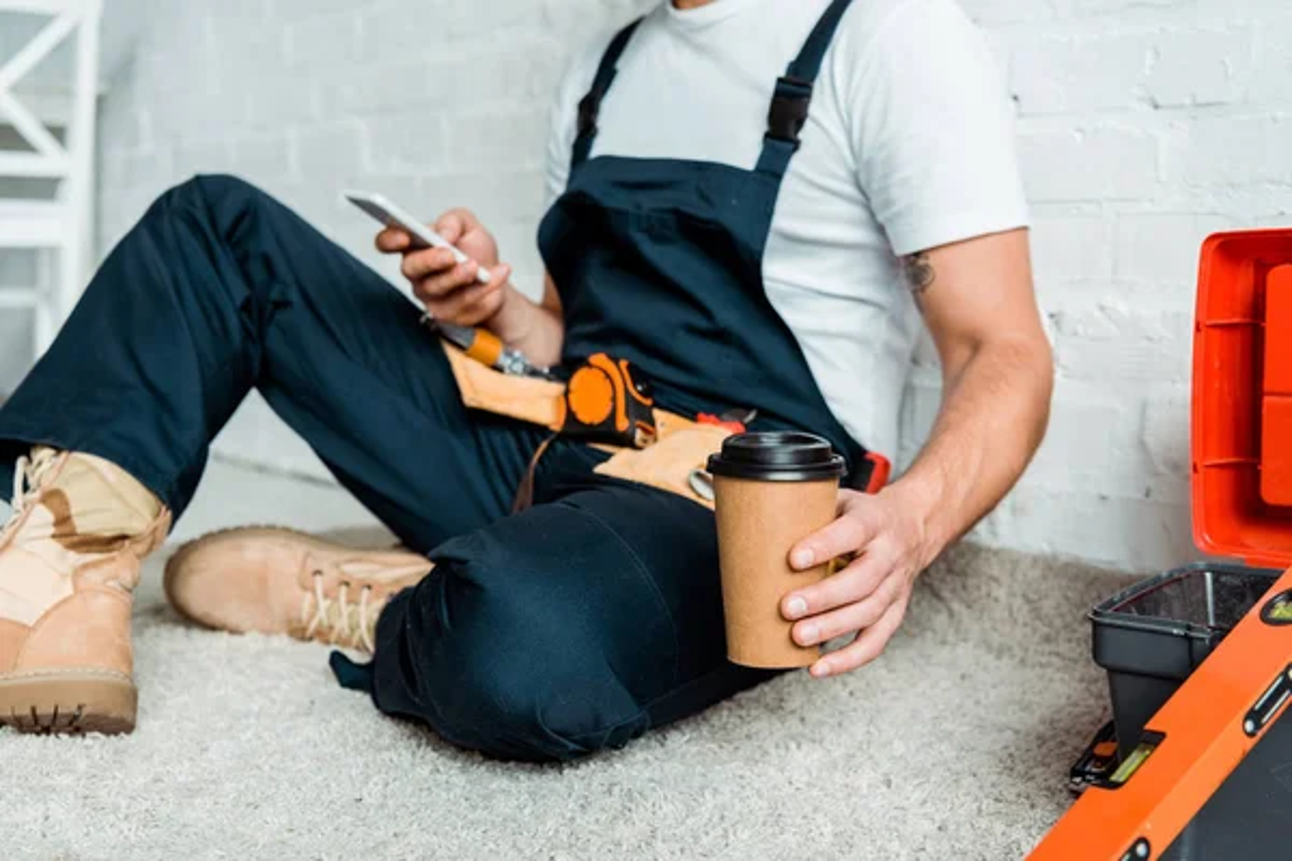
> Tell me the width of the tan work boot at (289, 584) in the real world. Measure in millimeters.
The width across the tan work boot at (289, 584) works out to 91 mm.
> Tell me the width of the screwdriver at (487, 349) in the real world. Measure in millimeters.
The width across the screwdriver at (487, 349) works out to 27 mm.
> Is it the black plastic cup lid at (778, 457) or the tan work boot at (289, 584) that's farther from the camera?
In this photo, of the black plastic cup lid at (778, 457) and the tan work boot at (289, 584), the more distant one is the tan work boot.
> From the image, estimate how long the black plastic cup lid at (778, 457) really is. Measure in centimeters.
The overall length of the black plastic cup lid at (778, 457) works out to 8.3 cm.
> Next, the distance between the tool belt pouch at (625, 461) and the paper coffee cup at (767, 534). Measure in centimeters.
From the tool belt pouch at (625, 461) to the paper coffee cup at (767, 534) it is 35.9 cm.
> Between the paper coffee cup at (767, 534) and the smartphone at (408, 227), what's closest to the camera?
For the paper coffee cup at (767, 534) versus the smartphone at (408, 227), closer to the camera is the paper coffee cup.
